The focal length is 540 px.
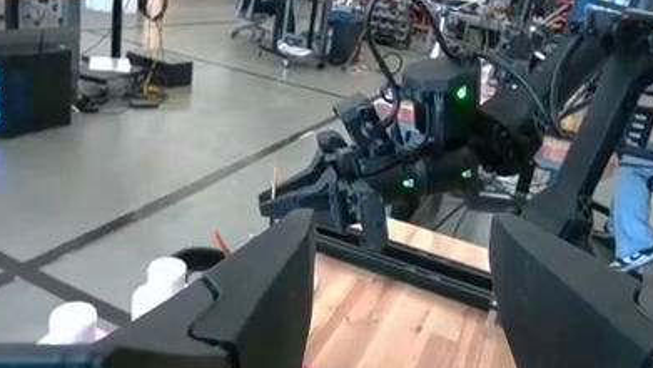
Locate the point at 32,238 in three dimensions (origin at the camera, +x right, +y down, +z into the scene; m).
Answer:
(-1.228, 0.224, 2.344)

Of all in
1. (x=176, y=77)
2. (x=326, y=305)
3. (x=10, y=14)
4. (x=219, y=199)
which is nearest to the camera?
(x=326, y=305)

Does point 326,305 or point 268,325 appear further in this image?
point 326,305

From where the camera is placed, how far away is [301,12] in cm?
585.8

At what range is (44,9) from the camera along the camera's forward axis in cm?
352.6

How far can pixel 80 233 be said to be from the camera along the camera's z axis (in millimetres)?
2420

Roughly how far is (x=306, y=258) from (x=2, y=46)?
12.505 ft

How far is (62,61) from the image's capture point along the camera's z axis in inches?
134.96

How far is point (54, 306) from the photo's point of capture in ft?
6.396

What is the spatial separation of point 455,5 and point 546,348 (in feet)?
5.880

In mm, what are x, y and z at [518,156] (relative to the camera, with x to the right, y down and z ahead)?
(189, -27, 520)

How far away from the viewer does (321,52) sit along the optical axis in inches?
232.75

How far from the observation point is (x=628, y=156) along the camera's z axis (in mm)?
1683

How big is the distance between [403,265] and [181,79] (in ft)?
14.259

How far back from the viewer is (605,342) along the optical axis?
0.066 m

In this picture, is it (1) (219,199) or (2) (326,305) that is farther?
(1) (219,199)

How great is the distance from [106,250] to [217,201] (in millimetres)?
690

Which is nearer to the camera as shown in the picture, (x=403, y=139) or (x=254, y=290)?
(x=254, y=290)

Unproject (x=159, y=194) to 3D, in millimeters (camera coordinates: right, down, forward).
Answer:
(-862, 53, 2867)

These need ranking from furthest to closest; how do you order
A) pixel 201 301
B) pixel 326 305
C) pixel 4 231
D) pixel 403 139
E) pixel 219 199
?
1. pixel 219 199
2. pixel 4 231
3. pixel 326 305
4. pixel 403 139
5. pixel 201 301

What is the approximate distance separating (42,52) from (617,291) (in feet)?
12.345

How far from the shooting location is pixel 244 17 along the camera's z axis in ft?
20.070

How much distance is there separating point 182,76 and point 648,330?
498.0cm
